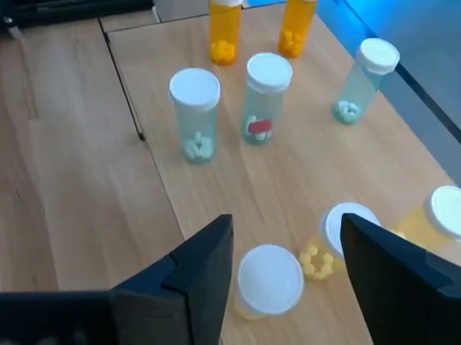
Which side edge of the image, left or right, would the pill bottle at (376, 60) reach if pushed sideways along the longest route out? left
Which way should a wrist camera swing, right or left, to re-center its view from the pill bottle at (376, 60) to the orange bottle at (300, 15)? left
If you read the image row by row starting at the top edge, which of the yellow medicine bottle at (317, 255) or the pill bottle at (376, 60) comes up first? the pill bottle
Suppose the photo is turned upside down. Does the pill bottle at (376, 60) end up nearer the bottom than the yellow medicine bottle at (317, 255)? yes
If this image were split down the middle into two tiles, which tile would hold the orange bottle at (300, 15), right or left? right
